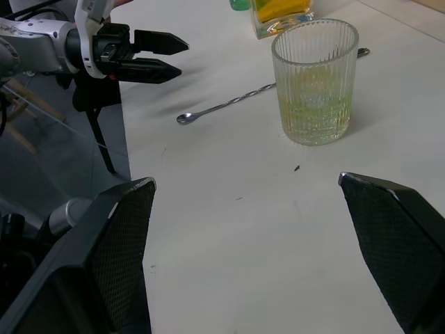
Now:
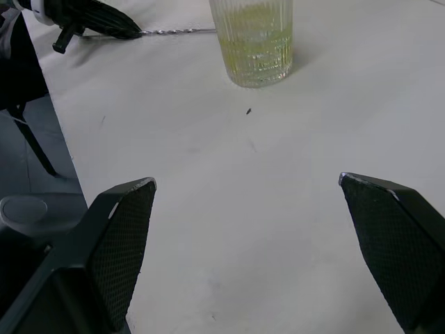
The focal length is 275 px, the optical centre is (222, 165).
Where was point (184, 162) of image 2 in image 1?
[228, 208]
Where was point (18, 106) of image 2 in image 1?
[95, 110]
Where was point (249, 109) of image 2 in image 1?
[298, 166]
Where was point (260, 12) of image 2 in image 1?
[320, 82]
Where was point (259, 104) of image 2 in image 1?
[308, 162]
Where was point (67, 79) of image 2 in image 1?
[139, 108]
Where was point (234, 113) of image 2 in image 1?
[282, 167]
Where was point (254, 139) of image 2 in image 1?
[297, 198]
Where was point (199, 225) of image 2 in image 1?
[232, 273]
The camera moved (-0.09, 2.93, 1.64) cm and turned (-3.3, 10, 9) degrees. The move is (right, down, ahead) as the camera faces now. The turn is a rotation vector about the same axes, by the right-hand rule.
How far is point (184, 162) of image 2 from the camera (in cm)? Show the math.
Match in image 1: (228, 208)
Lens distortion: small
With the camera's turn undone = (228, 208) rotated by (3.3, -10, -9) degrees = (185, 195)
Shift in y = 195 - 162 = 33 px
Pixels from centre = 195 - 165 = 30 px
Depth = (focal length × move down - pixels from centre × move ahead) / shift = (275 × 2.93 - 30 × 1.64) / 33 = (805.75 - 49.2) / 33 = 756.55 / 33 = 22.9 cm
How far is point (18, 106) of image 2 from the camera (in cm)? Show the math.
Match in image 1: (95, 110)
Lens distortion: small
With the camera's turn undone = (95, 110) rotated by (3.3, -10, -9) degrees = (19, 114)
Shift in y = 114 - 106 = 8 px, too small to triangulate
Depth ≈ 102.9 cm
